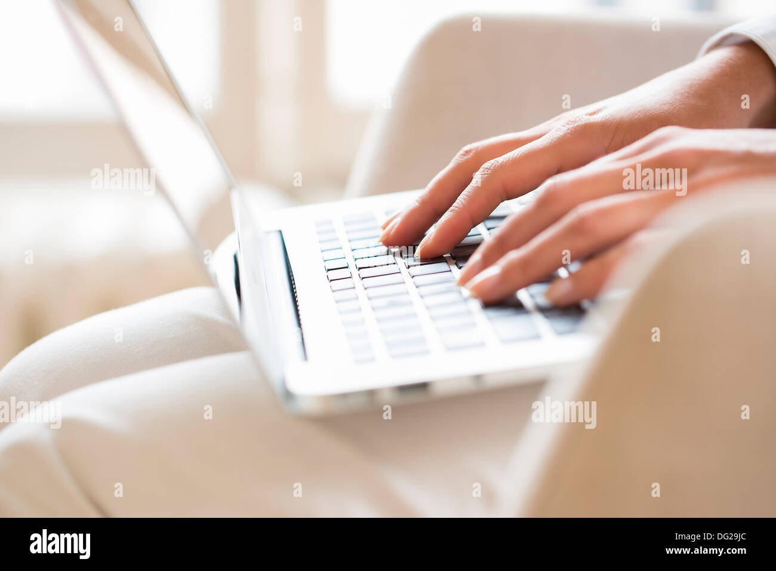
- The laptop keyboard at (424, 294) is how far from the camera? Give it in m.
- 0.462 m
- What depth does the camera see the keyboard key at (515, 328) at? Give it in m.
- 0.411 m
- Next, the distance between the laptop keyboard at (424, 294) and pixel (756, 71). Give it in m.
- 0.276 m
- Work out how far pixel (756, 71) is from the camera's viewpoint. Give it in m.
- 0.587 m
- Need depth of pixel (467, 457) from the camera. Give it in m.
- 0.394 m
